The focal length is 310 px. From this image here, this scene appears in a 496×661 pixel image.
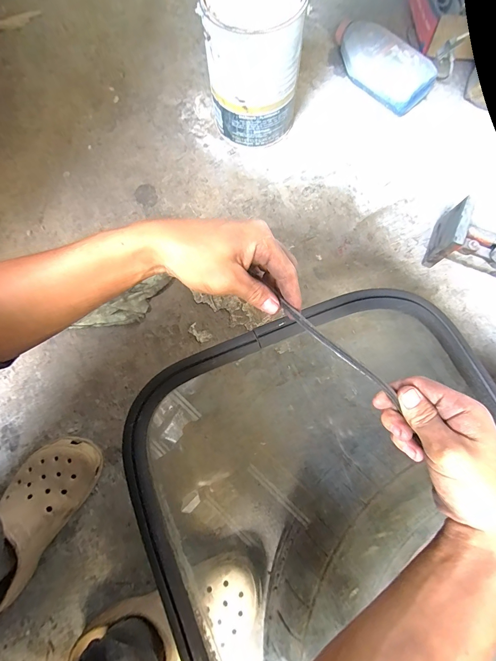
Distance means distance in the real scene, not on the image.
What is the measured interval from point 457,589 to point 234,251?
26.0 cm

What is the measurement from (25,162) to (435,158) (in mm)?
852

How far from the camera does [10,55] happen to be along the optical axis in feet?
2.436

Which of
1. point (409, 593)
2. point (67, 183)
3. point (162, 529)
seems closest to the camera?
point (409, 593)

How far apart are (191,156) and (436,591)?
72.8 centimetres

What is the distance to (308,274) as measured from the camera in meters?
0.569

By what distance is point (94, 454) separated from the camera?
0.461 metres

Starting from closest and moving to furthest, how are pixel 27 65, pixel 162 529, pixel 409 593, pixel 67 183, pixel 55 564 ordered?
pixel 409 593, pixel 162 529, pixel 55 564, pixel 67 183, pixel 27 65

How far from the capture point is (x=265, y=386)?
0.516m

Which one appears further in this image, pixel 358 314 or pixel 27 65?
pixel 27 65

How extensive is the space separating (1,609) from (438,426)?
60.2cm

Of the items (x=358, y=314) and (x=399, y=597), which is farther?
(x=358, y=314)

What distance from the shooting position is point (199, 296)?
553 mm

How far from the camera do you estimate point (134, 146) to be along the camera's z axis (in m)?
0.636

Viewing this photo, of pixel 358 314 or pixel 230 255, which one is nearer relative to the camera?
pixel 230 255

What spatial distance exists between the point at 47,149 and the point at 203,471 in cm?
71.1

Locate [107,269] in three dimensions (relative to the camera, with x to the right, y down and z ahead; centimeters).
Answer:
(-10.3, -4.5, 22.7)

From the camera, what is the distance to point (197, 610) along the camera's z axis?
29.3cm

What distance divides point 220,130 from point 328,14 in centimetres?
41.1

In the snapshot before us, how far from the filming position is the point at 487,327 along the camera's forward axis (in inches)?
21.24

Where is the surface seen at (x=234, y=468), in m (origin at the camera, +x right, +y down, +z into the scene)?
(-0.021, 0.216, 0.486)

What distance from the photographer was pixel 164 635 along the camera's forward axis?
361 mm

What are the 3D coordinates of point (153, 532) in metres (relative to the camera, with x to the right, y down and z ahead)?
(-0.095, 0.201, 0.308)
